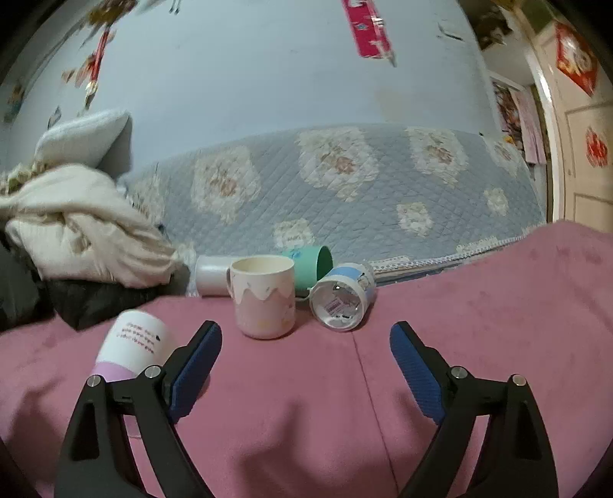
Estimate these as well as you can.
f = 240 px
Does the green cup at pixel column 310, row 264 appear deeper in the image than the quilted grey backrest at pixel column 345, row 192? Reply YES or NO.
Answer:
NO
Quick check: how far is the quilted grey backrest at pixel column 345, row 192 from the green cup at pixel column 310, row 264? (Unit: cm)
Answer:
about 24.4 cm
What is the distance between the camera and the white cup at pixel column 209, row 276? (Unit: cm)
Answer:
about 39.6 cm
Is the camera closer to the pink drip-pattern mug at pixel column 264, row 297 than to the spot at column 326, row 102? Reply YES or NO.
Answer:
YES
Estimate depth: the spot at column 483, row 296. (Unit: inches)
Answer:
about 11.2 in
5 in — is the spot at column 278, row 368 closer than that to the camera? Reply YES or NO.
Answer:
NO
